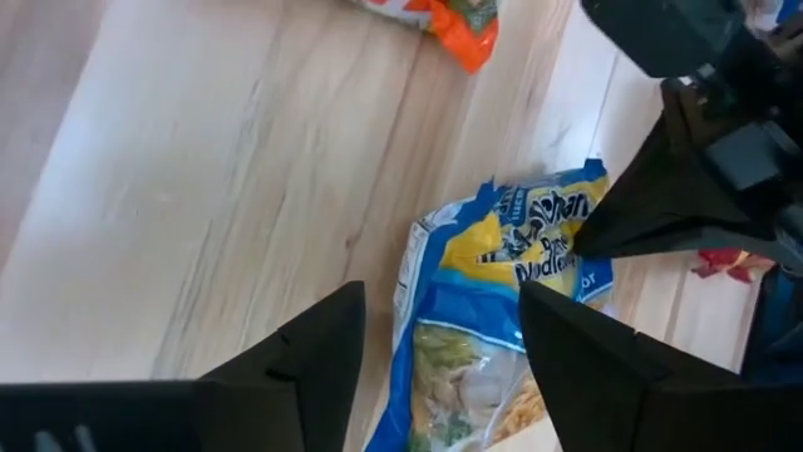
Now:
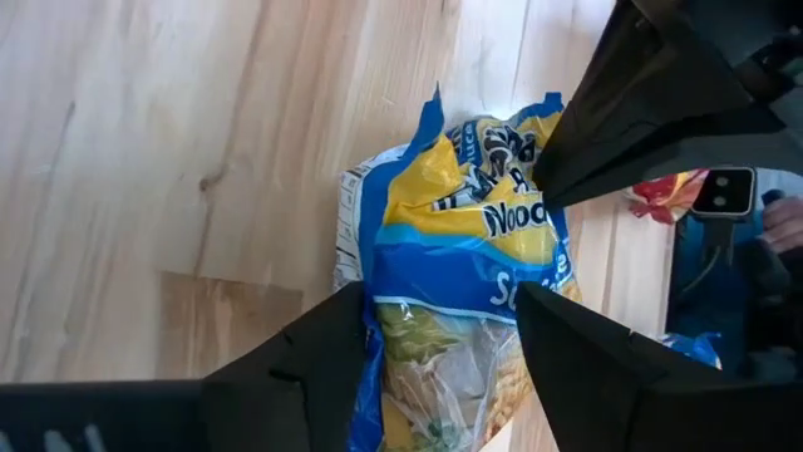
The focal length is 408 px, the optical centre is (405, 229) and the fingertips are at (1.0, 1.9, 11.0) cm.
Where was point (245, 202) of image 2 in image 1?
[371, 255]
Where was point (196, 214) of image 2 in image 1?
[341, 262]
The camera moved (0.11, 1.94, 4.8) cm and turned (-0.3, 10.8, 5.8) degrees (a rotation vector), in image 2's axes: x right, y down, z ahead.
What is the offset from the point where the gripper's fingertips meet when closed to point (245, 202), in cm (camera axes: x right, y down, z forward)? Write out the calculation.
Match in image 1: (371, 255)
Lens distortion: small
Without the rotation = (371, 255) rotated by (0.3, -10.8, -5.8) degrees = (294, 261)
Parallax in y = 261 - 202 = 59 px
Pixels from centre = 261 - 229 = 32 px
Depth = (focal length × move down - pixels from centre × move ahead) / parallax = (408 × 1.94 - 32 × 4.8) / 59 = (791.52 - 153.6) / 59 = 637.92 / 59 = 10.8 cm
Right of the camera = (x - centre x) × depth / focal length = (245 - 405) × 10.8 / 408 = -4.2 cm
Down from the camera = (y - centre y) × depth / focal length = (202 - 229) × 10.8 / 408 = -0.7 cm
Offset = (right, down, depth) - fingertips = (-4.2, -0.7, 10.8) - (1.0, 1.9, 11.0) = (-5.2, -2.6, -0.2) cm
Would the fingertips close on that exact spot? no
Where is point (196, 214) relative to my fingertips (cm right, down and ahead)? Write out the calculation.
Match in image 1: (341, 262)
Lens distortion: small
Without the rotation = (341, 262) rotated by (0.3, -10.8, -5.8) degrees = (263, 272)
Parallax in x = 263 - 196 = 67 px
Pixels from centre = 263 - 405 = -142 px
Depth = (focal length × move right - pixels from centre × move ahead) / parallax = (408 × 0.11 - (-142) × 4.8) / 67 = (44.88 - (-681.6)) / 67 = 726.48 / 67 = 10.8 cm
Right of the camera = (x - centre x) × depth / focal length = (196 - 405) × 10.8 / 408 = -5.5 cm
Down from the camera = (y - centre y) × depth / focal length = (214 - 229) × 10.8 / 408 = -0.4 cm
Offset = (right, down, depth) - fingertips = (-5.5, -0.4, 10.8) - (1.0, 1.9, 11.0) = (-6.5, -2.3, -0.2) cm
Would the fingertips close on that exact spot? no
